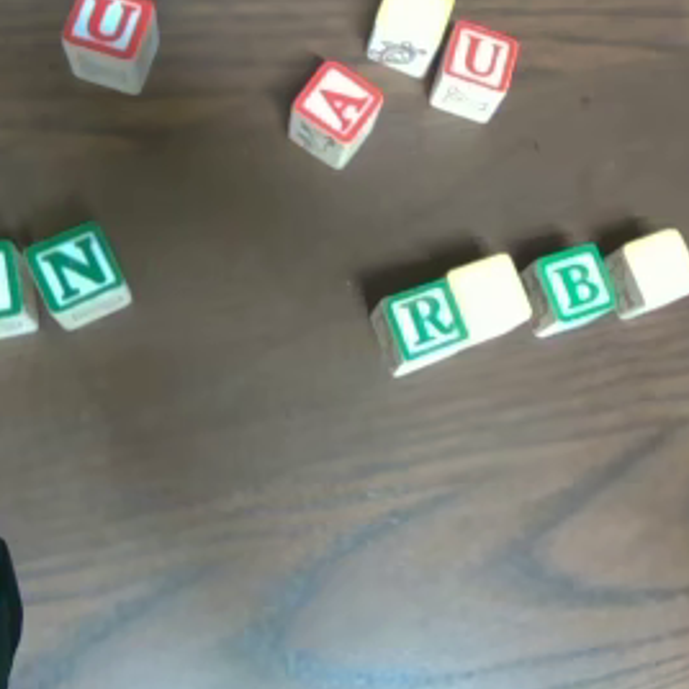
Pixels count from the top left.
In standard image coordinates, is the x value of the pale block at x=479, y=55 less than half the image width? No.
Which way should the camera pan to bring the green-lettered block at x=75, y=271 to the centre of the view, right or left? Left.
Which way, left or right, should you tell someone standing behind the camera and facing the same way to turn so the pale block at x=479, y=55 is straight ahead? Right.
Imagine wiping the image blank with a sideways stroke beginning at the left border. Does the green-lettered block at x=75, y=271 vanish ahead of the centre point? Yes.
